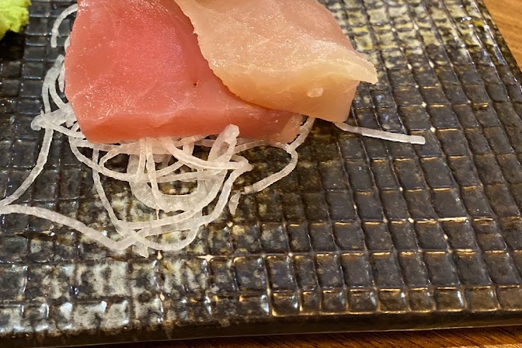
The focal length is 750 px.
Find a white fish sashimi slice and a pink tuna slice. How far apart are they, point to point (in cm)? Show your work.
White fish sashimi slice: pixel (274, 43), depth ≈ 17.9 cm
Pink tuna slice: pixel (147, 65), depth ≈ 18.2 cm
Gap in the image plane ≈ 3.1 cm
Depth gap = 18.2 - 17.9 = 0.3 cm
Straight-line distance = sqrt(gap in the image plane^2 + depth gap^2) = sqrt(3.1^2 + 0.3^2) = 3.1 cm
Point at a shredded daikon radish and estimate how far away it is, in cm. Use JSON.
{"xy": [155, 173], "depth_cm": 17.9}
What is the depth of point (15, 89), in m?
0.195
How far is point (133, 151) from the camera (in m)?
0.182
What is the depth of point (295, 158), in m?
0.183
